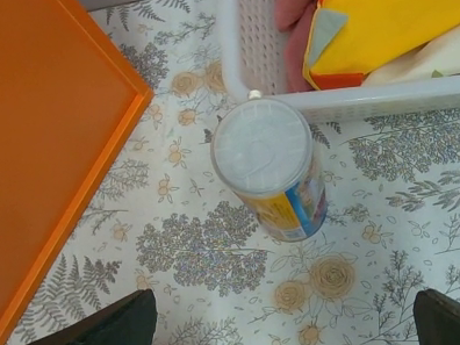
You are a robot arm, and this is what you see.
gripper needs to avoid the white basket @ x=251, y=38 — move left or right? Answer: Right
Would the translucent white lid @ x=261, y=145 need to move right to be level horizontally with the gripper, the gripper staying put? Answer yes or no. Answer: Yes
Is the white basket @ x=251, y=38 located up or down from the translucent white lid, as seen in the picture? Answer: Up
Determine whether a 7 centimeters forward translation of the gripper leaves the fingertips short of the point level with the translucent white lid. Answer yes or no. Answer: Yes
